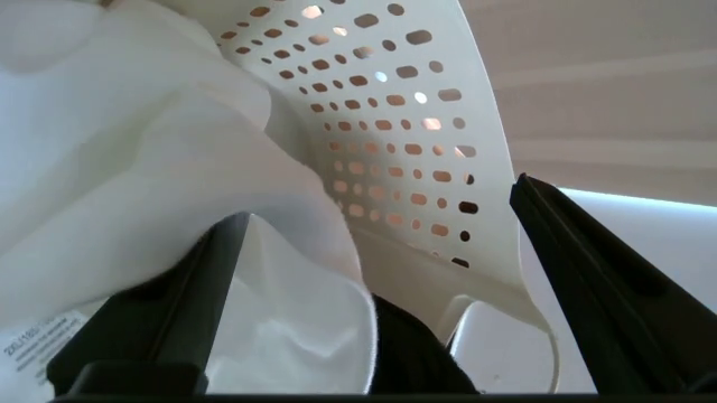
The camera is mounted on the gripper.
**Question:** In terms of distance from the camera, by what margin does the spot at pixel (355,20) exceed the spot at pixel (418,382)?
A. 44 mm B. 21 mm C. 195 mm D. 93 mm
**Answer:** D

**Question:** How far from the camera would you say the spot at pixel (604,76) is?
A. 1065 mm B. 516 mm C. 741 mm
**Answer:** B

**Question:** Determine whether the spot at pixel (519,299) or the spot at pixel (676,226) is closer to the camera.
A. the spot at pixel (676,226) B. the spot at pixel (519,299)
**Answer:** B

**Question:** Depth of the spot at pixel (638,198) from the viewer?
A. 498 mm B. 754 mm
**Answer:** B

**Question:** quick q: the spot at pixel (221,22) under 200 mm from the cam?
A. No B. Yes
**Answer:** A

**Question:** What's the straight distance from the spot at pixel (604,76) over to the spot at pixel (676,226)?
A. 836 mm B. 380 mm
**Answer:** B

